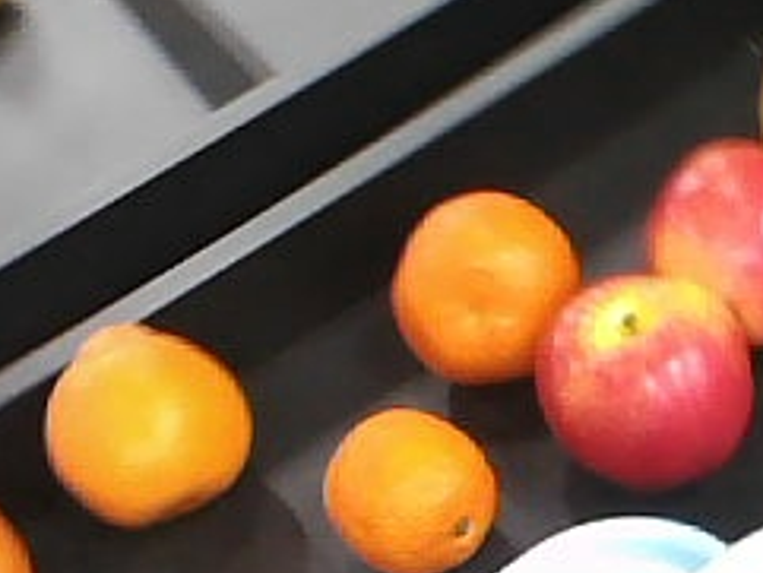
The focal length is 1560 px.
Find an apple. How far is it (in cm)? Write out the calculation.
Location: (644, 362)
Edges: (536, 383), (751, 383)
Apparent size = 751 - 536 = 215 px
Real size ≈ 9.2 cm
Depth = focal length * real size / apparent size = 1560 * 9.2 / 215 = 66.8 cm
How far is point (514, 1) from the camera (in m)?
0.938
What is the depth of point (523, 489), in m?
0.725
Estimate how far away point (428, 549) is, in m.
0.670
